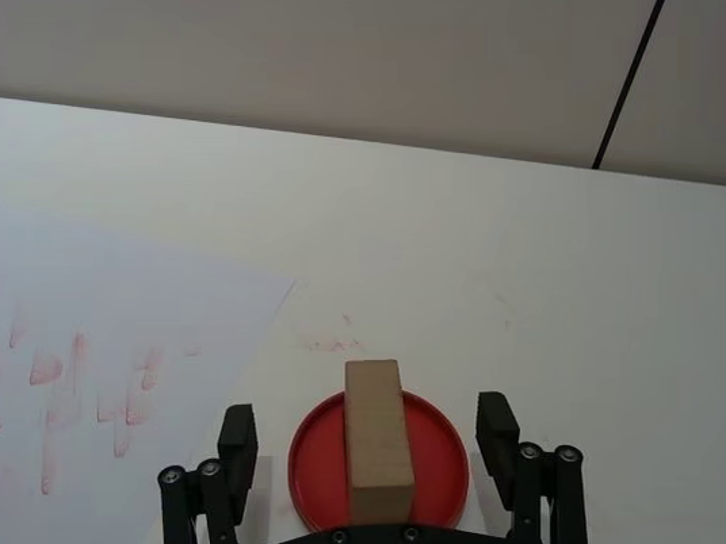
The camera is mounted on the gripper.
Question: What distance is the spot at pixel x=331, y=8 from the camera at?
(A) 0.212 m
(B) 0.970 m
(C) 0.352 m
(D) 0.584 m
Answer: C

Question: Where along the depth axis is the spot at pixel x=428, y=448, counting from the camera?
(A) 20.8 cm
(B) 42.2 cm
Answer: A

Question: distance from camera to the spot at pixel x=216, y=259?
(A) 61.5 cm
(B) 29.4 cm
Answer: B

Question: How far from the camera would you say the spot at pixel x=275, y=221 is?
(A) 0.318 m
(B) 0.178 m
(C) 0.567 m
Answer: A

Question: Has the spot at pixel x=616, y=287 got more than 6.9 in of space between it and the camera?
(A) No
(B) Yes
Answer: B

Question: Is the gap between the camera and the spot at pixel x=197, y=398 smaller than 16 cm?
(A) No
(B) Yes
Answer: A

